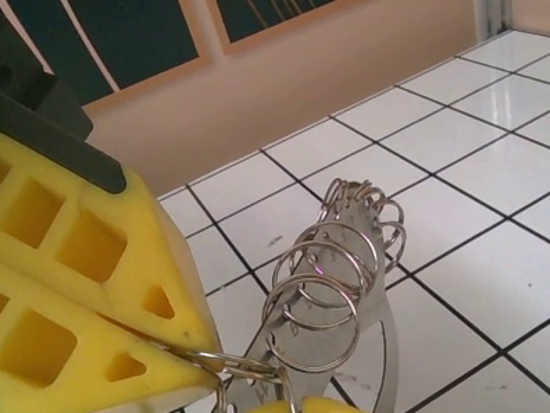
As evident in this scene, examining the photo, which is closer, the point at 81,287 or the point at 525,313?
the point at 81,287

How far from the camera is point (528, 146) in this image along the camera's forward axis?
1.726 ft

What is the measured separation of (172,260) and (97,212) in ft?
0.051

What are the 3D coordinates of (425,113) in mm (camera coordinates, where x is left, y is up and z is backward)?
(-175, 108, -637)

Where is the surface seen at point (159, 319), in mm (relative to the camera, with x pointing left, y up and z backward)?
(20, -20, -95)

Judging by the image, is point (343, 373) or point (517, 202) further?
point (517, 202)

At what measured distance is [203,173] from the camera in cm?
73.1

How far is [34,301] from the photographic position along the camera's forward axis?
91 millimetres

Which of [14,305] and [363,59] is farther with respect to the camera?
[363,59]

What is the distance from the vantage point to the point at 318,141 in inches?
25.84

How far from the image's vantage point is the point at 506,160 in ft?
1.697

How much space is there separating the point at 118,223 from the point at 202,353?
2.7 centimetres

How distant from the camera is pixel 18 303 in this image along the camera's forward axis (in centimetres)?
9.0

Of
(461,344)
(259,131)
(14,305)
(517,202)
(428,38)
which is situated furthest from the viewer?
(428,38)

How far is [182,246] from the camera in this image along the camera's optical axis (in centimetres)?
10.8

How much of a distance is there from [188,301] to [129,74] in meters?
0.604

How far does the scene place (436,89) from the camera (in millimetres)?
679

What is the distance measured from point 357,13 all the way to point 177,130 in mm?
288

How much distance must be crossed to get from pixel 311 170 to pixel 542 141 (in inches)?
9.18

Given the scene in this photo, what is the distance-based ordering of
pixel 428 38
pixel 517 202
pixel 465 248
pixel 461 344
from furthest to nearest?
1. pixel 428 38
2. pixel 517 202
3. pixel 465 248
4. pixel 461 344

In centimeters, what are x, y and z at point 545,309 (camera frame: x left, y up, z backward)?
(-18.4, -7.0, -36.5)

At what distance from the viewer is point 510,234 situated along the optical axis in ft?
1.426

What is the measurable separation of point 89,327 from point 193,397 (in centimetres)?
2.4
